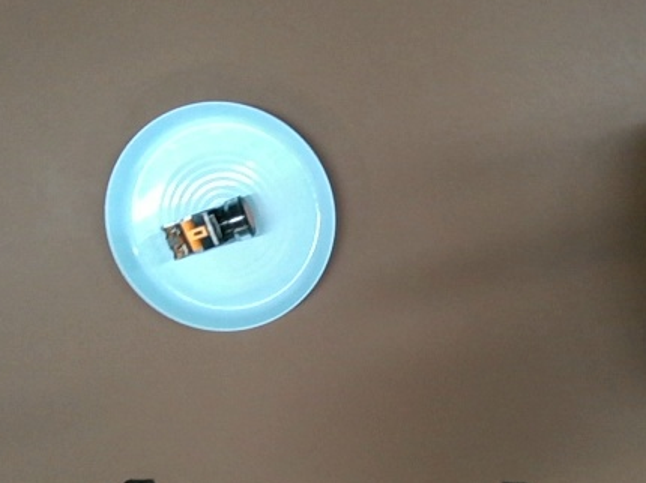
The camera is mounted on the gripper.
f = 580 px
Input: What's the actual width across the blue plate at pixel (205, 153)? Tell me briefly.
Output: Measured across, the blue plate at pixel (205, 153) comes to 185 mm.
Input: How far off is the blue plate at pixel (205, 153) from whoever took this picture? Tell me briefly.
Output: The blue plate at pixel (205, 153) sits 474 mm from the camera.
